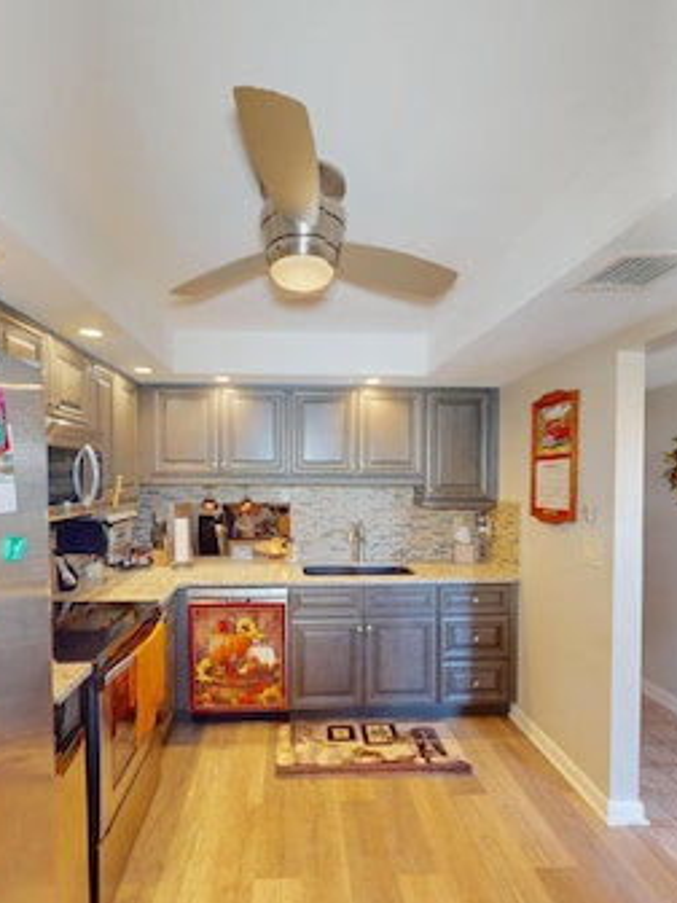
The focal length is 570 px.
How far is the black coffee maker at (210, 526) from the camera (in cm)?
387.1
